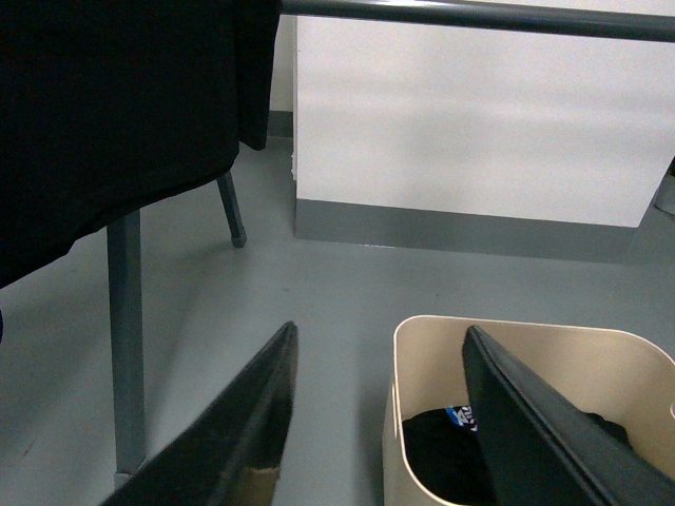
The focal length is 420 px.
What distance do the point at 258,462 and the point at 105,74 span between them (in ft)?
1.108

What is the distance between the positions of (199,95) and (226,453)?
1.286 ft

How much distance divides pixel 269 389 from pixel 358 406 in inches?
27.46

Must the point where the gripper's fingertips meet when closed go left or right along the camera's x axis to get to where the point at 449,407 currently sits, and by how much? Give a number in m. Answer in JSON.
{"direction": "right", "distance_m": 0.170}

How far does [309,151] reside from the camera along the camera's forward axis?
1055 millimetres

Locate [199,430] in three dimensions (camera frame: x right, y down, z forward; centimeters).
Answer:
(-2.2, 2.7, 6.6)

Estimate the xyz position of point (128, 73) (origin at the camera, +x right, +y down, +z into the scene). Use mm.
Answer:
(-163, -145, 326)

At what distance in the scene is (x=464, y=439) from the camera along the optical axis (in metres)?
0.628

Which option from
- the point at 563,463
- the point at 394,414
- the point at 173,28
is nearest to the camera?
the point at 563,463

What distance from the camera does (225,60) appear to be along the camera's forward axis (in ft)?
1.336

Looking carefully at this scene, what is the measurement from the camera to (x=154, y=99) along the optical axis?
35.3 cm

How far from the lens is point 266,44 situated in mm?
441

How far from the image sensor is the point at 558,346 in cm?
60.0

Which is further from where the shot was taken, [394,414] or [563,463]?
[394,414]

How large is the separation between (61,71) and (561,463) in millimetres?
352

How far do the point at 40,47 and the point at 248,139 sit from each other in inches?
9.55

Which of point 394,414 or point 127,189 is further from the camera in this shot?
point 394,414

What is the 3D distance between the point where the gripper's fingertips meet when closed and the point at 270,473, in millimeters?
39

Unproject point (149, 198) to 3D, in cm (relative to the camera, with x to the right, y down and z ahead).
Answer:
(-17.1, -5.5, 38.1)

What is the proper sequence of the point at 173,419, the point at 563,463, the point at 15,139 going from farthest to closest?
the point at 173,419, the point at 15,139, the point at 563,463

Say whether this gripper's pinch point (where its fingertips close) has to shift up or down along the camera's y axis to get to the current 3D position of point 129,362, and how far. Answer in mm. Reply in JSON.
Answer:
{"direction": "down", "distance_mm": 112}

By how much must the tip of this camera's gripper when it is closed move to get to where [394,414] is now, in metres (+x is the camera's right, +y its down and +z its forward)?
(0.055, 0.158, 0.374)

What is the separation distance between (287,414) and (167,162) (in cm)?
34.4

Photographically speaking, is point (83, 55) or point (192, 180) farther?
point (192, 180)

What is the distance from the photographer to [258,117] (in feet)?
1.589

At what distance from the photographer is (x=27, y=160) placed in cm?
28.2

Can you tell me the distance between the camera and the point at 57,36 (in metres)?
0.275
